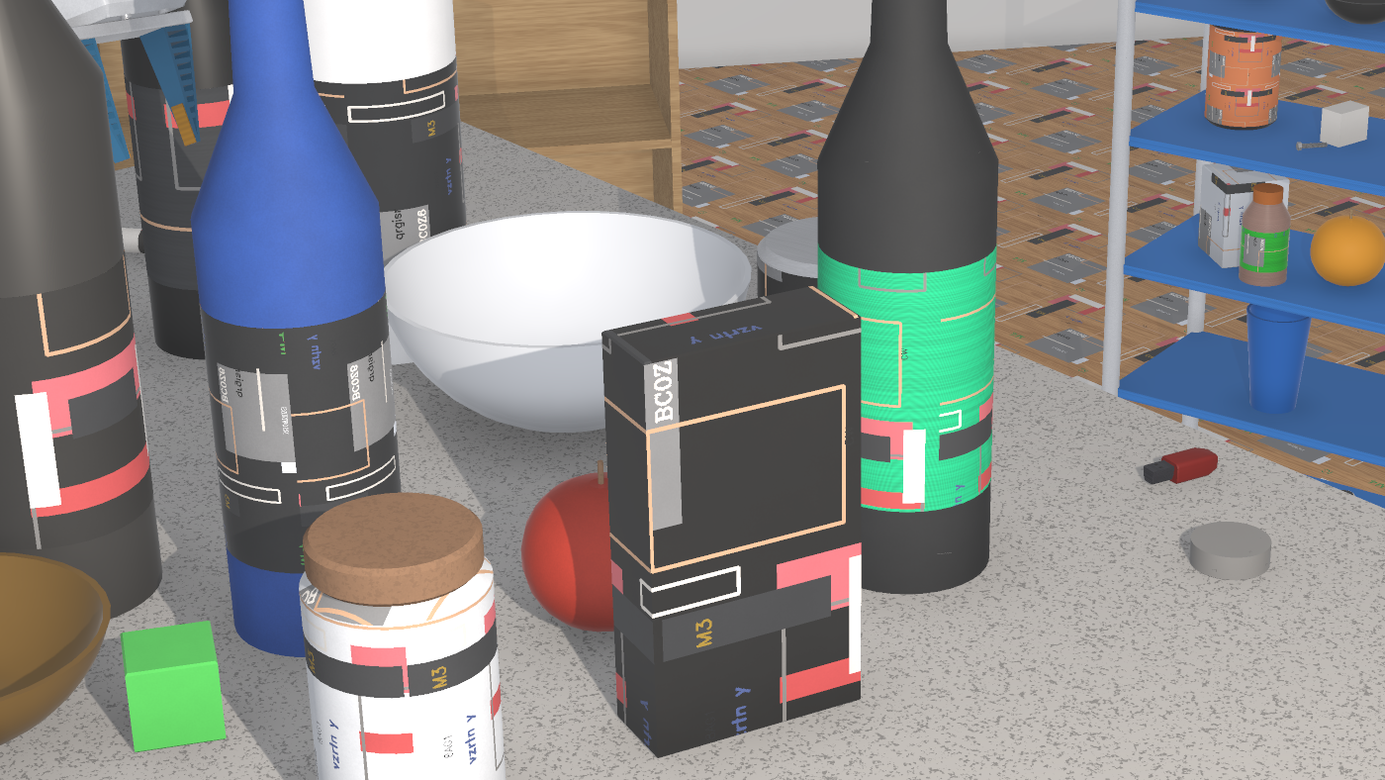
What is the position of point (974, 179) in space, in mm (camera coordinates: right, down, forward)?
(116, -86, 1082)

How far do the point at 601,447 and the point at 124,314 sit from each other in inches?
10.68

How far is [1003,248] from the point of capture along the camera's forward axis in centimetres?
363.2

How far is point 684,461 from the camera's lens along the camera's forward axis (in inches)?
38.78

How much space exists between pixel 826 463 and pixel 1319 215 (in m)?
2.846

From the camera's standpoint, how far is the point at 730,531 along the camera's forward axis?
1006 millimetres

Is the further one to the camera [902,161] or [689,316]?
[902,161]

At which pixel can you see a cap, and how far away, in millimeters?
(1230, 550), 1154 millimeters

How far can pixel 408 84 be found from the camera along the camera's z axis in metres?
1.339

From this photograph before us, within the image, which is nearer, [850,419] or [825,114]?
[850,419]

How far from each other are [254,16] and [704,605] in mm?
287

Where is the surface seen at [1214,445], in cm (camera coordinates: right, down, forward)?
(25.3, 2.7, 127.8)

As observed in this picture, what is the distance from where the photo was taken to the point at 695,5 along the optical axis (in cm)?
440.4

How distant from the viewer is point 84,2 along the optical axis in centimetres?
116.5

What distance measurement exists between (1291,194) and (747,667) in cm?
292.2

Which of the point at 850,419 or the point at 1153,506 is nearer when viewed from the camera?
the point at 850,419

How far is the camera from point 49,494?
111.1 centimetres

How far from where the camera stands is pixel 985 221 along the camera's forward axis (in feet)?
3.593

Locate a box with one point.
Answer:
[734, 516]
